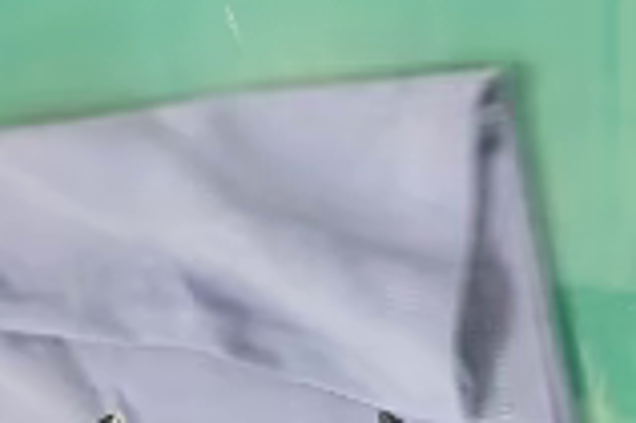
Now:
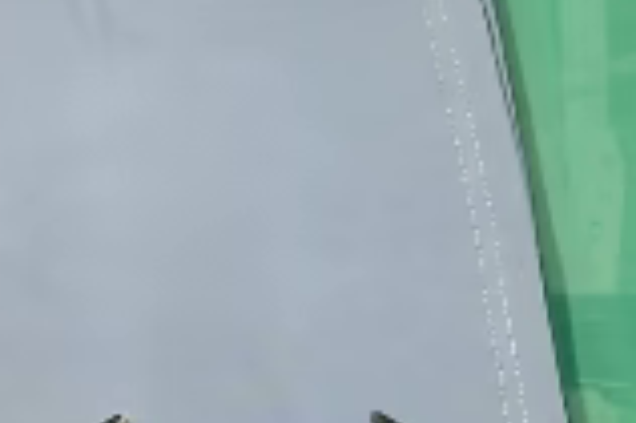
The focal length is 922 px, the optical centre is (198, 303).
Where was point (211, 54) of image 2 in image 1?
out of view
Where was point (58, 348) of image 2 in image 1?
out of view
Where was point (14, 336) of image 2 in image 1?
out of view
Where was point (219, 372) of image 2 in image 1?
out of view
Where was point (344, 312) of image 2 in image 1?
out of view
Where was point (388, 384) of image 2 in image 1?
out of view
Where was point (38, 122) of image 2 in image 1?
out of view
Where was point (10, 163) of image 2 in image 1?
out of view
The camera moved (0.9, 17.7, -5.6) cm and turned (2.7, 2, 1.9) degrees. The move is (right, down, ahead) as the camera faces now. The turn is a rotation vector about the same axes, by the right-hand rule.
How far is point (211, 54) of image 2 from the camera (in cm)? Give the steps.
Same point in image 1: out of view, so can't triangulate
Depth ~ 37.2 cm
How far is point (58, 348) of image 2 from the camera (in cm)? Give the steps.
Same point in image 1: out of view, so can't triangulate
Depth ~ 41.1 cm
